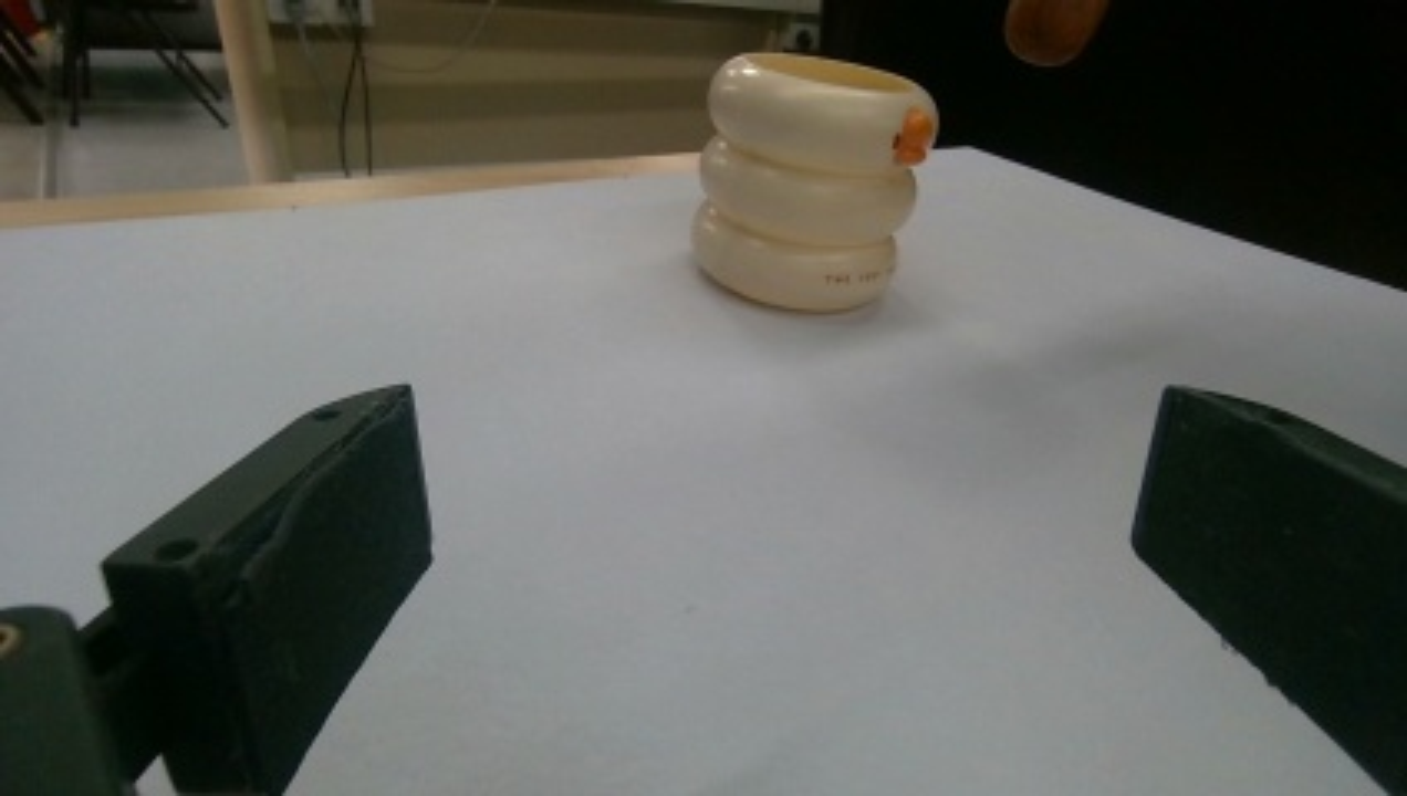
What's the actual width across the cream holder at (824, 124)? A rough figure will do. 10 centimeters
